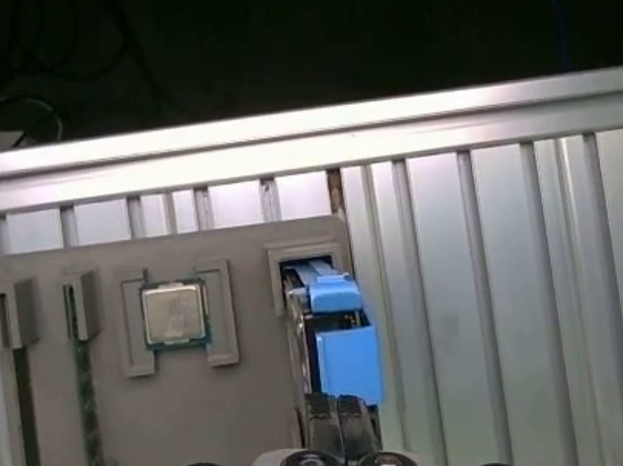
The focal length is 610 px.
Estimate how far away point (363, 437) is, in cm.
13.6
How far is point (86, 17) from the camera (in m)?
1.177
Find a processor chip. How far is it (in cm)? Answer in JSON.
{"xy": [174, 312], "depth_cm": 33.8}
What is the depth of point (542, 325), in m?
0.367
